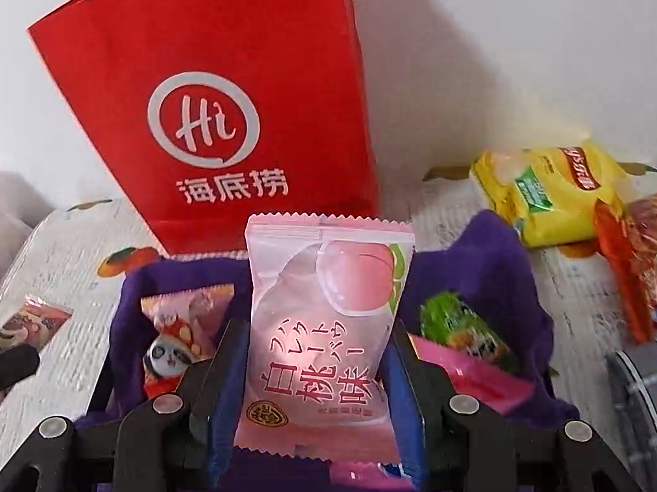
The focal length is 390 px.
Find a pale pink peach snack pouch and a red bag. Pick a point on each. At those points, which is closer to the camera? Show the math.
Pale pink peach snack pouch: at (327, 278), depth ~ 11.3 cm
Red bag: at (207, 68), depth ~ 23.3 cm
Depths: 11.3 < 23.3
Closer: pale pink peach snack pouch
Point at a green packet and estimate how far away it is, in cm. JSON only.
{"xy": [451, 324], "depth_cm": 23.2}
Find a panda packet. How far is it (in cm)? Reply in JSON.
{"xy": [186, 320], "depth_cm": 25.8}
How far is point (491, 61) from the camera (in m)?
0.331
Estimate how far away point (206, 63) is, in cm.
23.0
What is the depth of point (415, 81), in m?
0.358
